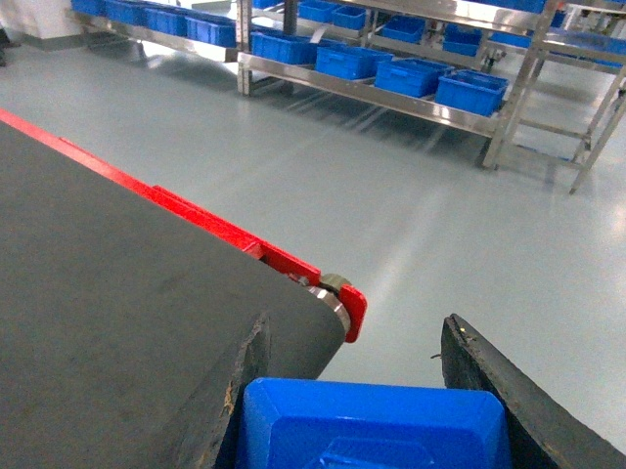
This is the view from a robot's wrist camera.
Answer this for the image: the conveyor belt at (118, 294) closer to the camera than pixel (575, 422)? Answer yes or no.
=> No
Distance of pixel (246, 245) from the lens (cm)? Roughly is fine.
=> Approx. 55 centimetres
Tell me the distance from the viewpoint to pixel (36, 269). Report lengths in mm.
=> Approx. 475 millimetres
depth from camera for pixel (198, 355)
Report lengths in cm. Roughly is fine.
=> Approx. 40 centimetres
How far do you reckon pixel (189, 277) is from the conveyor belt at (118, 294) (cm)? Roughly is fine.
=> Approx. 8 centimetres
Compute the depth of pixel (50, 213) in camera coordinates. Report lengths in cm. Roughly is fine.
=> Approx. 57 centimetres
